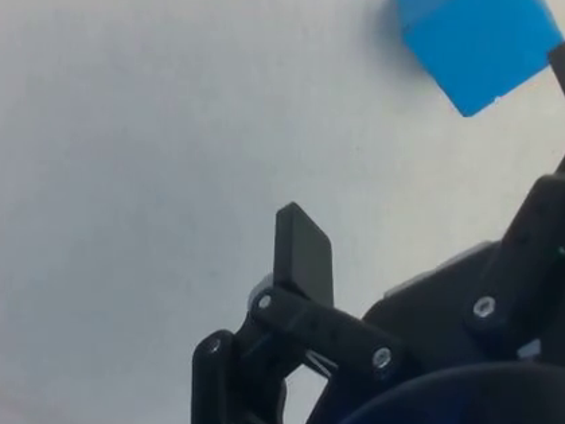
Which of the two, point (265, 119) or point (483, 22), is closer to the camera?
point (483, 22)

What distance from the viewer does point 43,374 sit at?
530 mm

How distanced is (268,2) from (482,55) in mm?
104

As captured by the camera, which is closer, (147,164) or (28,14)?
(28,14)

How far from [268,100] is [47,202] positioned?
0.448 ft

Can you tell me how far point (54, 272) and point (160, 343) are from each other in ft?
0.256

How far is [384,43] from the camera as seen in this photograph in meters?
0.384

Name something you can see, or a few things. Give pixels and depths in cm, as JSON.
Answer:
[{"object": "blue cube", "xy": [476, 15], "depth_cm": 32.0}]

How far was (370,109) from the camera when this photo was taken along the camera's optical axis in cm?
40.5

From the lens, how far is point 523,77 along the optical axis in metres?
0.334

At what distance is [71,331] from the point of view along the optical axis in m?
0.506

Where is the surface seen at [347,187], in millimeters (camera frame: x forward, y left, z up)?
(432, -34, 13)

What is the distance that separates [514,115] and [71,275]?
26.2 centimetres

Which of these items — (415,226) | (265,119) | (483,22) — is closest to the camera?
(483,22)

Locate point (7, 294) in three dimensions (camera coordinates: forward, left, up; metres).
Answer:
(0.491, 0.161, -0.049)

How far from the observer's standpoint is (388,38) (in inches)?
15.06

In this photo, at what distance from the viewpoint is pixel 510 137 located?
16.04 inches

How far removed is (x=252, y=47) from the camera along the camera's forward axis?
39.1 centimetres
